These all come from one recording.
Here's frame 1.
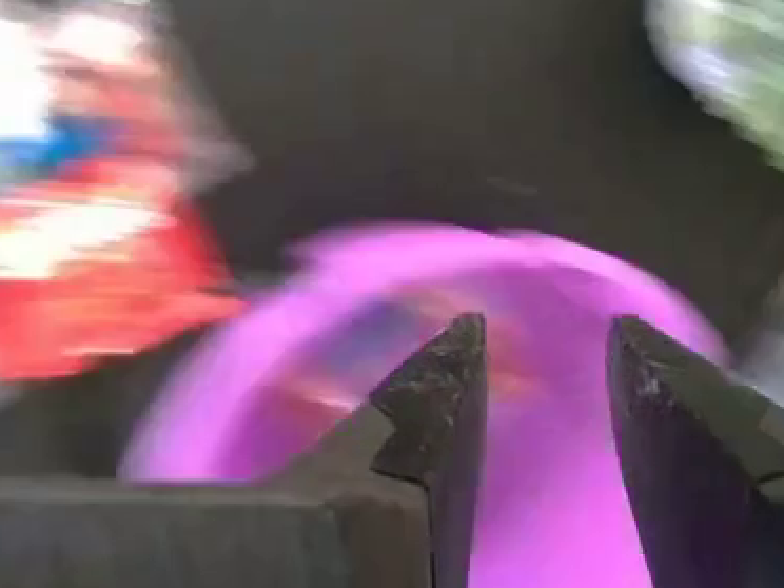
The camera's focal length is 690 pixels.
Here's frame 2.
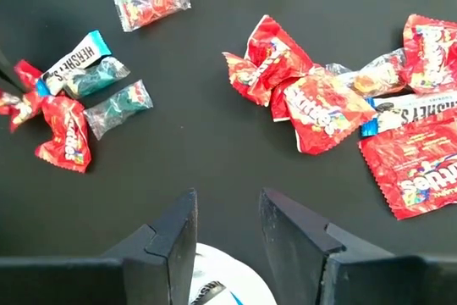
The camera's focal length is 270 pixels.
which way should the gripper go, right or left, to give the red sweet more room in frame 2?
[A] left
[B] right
A

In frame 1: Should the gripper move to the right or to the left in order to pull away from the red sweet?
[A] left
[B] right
B

